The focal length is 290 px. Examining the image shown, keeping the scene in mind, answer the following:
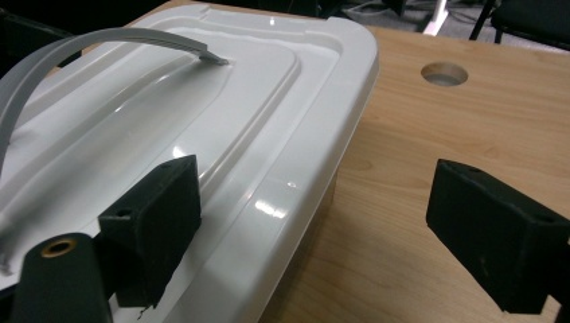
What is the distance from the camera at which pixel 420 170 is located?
0.254m

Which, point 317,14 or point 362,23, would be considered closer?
point 317,14

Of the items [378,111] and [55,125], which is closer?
[55,125]

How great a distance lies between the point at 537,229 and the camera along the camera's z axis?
61 millimetres

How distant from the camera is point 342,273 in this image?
205mm

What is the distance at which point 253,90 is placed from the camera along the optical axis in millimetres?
140

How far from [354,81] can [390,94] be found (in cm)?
21.8

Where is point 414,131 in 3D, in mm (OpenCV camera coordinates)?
(127, -29, 284)

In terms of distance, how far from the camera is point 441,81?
338 millimetres

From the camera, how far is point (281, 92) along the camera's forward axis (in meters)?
0.136

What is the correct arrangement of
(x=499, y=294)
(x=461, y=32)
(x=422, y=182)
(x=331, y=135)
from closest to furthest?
(x=499, y=294)
(x=331, y=135)
(x=422, y=182)
(x=461, y=32)

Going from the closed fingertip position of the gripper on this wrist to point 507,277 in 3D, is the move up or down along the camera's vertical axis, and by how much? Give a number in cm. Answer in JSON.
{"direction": "down", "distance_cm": 2.0}

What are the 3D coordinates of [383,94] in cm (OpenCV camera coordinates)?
(11.0, -7.4, 32.5)

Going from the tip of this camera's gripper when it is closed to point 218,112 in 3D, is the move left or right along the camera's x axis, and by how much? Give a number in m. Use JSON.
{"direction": "left", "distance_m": 0.039}

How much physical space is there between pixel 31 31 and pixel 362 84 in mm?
210

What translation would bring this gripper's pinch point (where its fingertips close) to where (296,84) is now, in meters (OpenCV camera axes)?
(-0.003, -0.044, 0.032)

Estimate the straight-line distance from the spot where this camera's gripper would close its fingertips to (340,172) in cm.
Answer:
15.6

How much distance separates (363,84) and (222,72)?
79mm

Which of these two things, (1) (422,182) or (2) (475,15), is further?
(2) (475,15)

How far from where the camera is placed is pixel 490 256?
7.2 cm

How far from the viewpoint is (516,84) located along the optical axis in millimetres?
309

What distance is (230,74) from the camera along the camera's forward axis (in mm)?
160

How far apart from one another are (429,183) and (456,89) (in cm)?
13.7

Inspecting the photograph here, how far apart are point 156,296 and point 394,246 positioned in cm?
18.5

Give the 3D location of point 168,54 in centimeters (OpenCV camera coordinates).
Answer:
(-7.1, -6.5, 17.8)

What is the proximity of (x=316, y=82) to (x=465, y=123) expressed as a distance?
216 mm

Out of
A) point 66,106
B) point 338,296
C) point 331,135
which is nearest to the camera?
point 331,135
